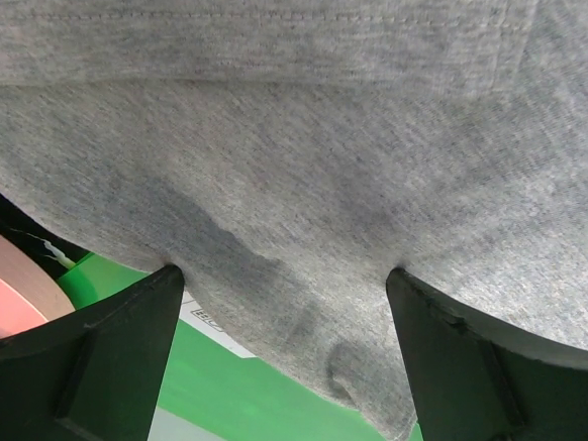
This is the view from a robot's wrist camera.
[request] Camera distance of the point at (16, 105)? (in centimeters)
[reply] Around 11.5 centimetres
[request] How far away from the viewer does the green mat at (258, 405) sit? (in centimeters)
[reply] Around 28.1 centimetres
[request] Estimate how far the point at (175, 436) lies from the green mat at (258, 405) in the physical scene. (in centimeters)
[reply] Around 13.5 centimetres
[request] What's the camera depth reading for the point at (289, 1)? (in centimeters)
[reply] Around 8.6 centimetres
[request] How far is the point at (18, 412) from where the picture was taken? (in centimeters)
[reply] Around 5.9 centimetres
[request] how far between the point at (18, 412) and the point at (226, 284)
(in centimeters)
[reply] Around 9.6 centimetres
